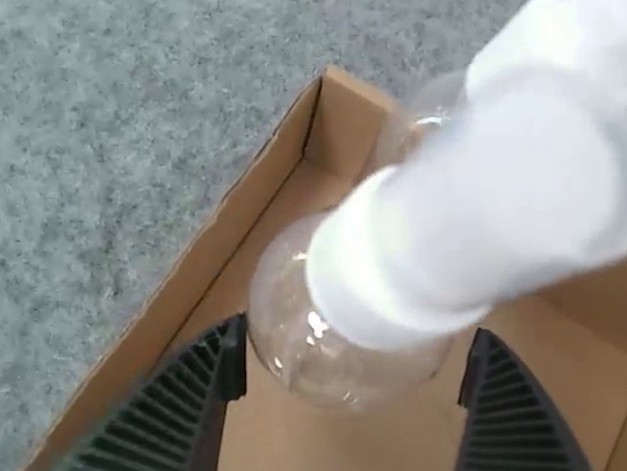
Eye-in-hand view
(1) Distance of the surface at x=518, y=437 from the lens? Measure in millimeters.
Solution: 91 millimeters.
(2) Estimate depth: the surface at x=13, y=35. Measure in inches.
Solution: 9.1 inches.
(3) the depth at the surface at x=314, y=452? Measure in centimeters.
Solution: 18.7 centimeters.
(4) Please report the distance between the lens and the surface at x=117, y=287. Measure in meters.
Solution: 0.195 meters.
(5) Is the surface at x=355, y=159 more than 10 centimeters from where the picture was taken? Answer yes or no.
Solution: Yes.
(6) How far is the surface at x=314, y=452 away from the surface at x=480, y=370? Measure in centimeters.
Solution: 9.8 centimeters.
